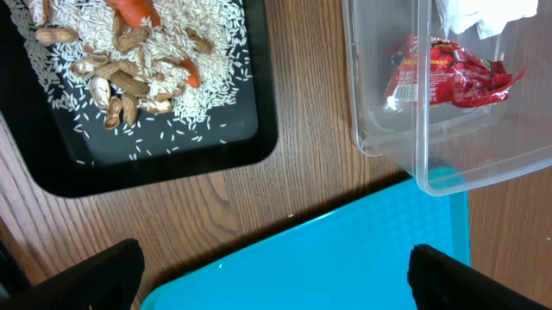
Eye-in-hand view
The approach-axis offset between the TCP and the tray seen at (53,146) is 13.4 centimetres.
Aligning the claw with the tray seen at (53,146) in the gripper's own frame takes 18.2 centimetres to the left and 2.0 centimetres down.
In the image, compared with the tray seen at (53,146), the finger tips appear lower.
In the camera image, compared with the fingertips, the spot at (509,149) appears higher.
